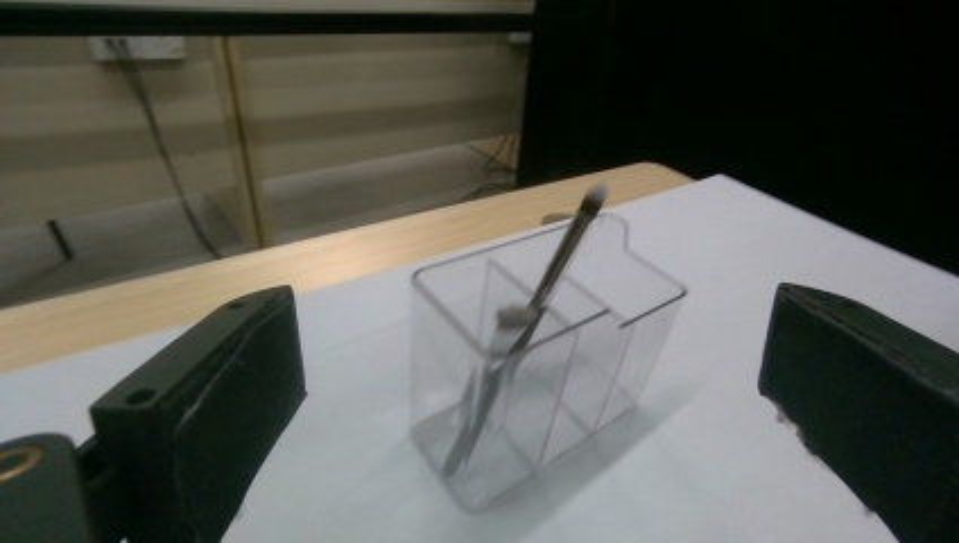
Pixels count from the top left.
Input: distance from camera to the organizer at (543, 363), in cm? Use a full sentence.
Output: The depth of the organizer at (543, 363) is 18.7 cm.
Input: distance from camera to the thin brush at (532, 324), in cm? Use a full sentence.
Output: The depth of the thin brush at (532, 324) is 19.7 cm.
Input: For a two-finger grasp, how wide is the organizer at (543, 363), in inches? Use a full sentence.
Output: For the organizer at (543, 363), the width is 5.7 in.
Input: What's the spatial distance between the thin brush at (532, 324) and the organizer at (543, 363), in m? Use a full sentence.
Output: In the real scene, the thin brush at (532, 324) and the organizer at (543, 363) are separated by 0.017 m, point to point.
